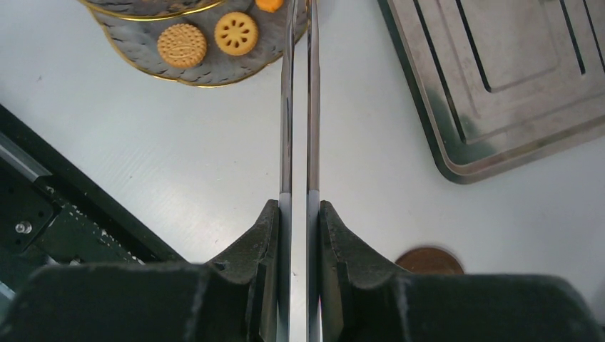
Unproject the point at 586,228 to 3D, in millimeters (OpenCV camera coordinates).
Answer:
(323, 66, 349)

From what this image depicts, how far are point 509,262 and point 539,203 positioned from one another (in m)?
0.08

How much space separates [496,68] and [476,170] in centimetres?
11.5

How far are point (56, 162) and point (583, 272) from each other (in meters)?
0.62

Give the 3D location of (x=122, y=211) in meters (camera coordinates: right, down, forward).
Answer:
(-0.207, 0.046, 0.345)

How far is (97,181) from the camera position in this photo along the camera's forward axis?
340 mm

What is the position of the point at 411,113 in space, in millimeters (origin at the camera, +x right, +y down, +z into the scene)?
(118, -64, 340)

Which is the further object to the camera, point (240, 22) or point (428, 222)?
point (428, 222)

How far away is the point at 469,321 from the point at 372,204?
0.32 metres

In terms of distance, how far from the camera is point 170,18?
32.4 centimetres

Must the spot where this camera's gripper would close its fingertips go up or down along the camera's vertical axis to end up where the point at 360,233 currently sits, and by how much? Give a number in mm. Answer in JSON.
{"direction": "down", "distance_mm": 53}

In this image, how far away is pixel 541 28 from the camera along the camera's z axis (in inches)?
13.21

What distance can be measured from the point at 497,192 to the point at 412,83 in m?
0.16

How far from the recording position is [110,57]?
0.33 meters

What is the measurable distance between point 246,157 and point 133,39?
0.557ft

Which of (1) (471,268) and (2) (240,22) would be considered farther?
(1) (471,268)

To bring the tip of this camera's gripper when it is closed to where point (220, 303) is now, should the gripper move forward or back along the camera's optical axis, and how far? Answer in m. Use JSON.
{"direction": "back", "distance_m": 0.111}

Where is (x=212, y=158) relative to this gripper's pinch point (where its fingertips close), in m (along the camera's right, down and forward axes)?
(-0.100, -0.031, 0.191)

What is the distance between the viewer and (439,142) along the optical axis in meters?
0.34

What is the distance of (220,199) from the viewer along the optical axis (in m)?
0.34

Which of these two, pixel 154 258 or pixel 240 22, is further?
pixel 154 258

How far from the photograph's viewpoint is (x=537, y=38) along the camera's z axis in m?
0.34

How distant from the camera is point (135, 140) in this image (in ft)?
1.11

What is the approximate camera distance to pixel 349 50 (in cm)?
33.6

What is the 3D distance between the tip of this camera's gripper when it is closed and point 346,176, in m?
0.20
